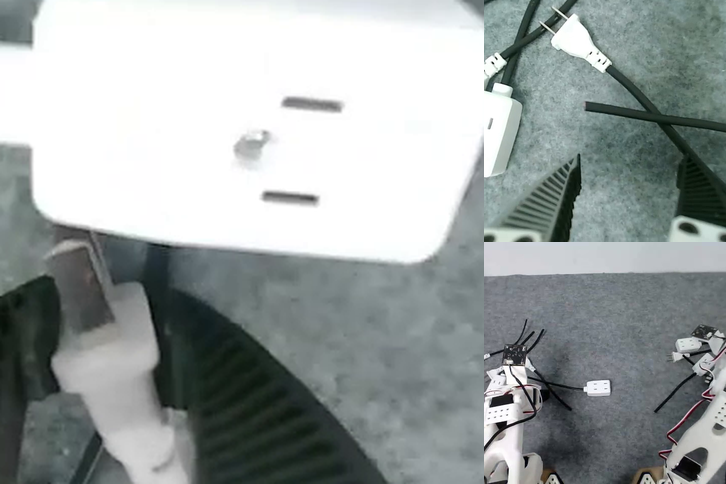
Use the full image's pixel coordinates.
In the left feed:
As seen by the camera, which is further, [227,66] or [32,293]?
[32,293]

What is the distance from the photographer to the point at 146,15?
0.079 m

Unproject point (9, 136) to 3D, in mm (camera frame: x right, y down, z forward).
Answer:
(-27, -12, 87)

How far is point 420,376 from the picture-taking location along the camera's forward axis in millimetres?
131

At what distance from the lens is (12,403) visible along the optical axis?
10.2 centimetres

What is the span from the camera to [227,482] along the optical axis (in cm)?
9.0

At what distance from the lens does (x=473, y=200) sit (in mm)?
116

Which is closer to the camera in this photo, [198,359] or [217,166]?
[217,166]

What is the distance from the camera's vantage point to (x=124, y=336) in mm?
110

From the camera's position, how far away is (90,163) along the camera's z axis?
8.6 cm

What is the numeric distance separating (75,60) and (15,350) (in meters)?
0.048

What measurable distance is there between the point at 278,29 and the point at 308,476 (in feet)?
0.164

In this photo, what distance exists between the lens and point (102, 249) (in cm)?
11.6

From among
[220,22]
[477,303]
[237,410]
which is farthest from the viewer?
[477,303]

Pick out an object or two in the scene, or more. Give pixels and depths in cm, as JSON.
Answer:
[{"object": "outlet socket", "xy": [252, 112], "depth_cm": 8.3}, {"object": "held plug", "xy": [113, 359], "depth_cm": 11.0}]

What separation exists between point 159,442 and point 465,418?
5.2 centimetres

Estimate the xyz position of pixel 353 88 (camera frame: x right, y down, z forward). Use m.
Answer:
(0.012, -0.016, 0.082)
